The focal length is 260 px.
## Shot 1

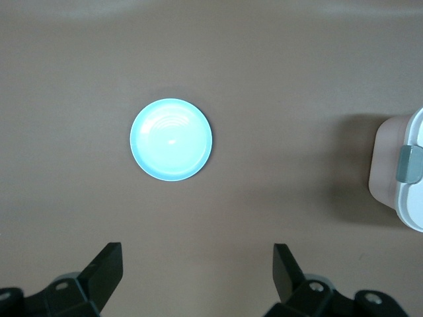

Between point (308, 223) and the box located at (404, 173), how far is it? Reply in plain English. Around 9.2 inches, point to point.
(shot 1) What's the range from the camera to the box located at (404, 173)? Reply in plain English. Somewhere near 17.1 inches.
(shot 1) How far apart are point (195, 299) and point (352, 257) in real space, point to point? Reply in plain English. Straight line: 15.5 inches.
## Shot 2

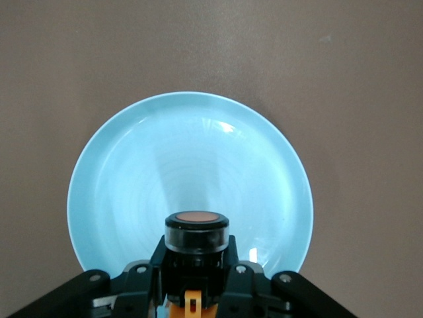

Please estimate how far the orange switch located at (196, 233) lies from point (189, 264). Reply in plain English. Straight line: 0.6 inches.
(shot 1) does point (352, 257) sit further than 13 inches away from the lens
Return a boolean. true
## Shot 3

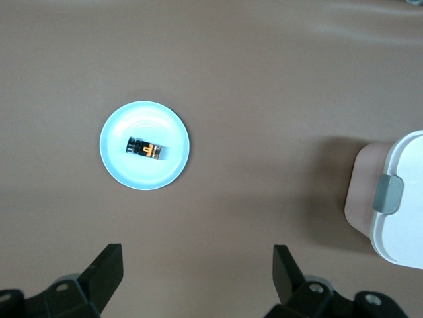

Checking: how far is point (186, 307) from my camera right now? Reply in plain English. Estimated at 23.1 inches.
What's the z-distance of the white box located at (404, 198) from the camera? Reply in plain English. 16.8 inches or so.
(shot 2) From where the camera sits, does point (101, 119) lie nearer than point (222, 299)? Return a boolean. false
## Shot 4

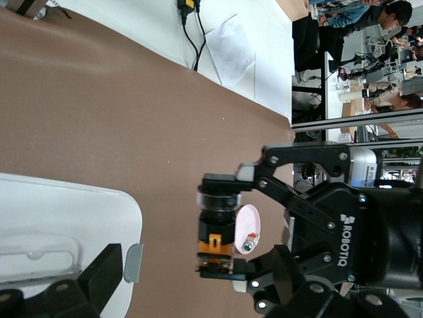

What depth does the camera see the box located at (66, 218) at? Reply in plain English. Its depth is about 14.0 inches.
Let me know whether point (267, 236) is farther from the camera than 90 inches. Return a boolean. false
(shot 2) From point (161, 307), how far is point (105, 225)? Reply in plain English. Around 3.8 inches.
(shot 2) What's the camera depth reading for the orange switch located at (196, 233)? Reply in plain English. It's roughly 4.9 inches from the lens.
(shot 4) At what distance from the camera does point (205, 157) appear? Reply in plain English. I'd say 31.5 inches.
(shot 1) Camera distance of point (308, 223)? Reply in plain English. It's about 23.8 inches away.
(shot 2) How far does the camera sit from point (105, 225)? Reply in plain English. About 8.2 inches.
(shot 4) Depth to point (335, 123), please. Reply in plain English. The camera is 45.5 inches from point (335, 123).
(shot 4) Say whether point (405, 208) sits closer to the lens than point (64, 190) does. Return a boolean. true
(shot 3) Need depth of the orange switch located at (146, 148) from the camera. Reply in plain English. The depth is 20.4 inches.
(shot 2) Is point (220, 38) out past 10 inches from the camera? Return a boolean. false
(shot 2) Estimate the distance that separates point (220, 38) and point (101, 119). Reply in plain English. I get 4.5 inches.
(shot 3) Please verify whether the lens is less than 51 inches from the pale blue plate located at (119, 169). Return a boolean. true
